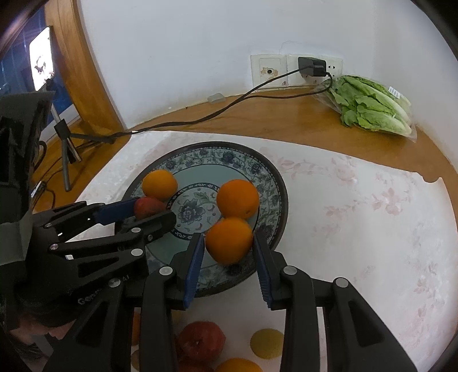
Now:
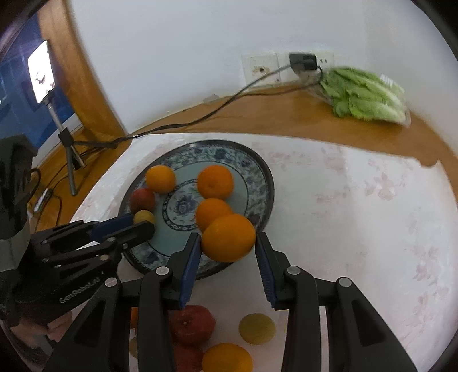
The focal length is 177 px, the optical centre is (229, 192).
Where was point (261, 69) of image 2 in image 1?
[269, 71]
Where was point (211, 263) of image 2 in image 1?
[219, 277]
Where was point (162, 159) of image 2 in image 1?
[165, 158]
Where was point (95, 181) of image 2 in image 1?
[91, 177]
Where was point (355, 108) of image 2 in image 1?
[362, 118]
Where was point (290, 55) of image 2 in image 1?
[299, 58]
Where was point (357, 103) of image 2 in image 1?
[365, 113]
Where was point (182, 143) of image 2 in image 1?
[186, 143]
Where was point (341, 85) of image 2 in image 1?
[350, 94]
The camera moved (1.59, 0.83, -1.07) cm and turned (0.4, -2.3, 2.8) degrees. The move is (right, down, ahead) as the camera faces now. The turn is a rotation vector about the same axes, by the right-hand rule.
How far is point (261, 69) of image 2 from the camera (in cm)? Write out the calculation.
Same point in image 1: (269, 71)
Lens distortion: too large to triangulate
Depth ≈ 34.2 cm
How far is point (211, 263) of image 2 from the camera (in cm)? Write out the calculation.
Same point in image 1: (219, 277)
Lens distortion: too large to triangulate
Depth ≈ 13.0 cm
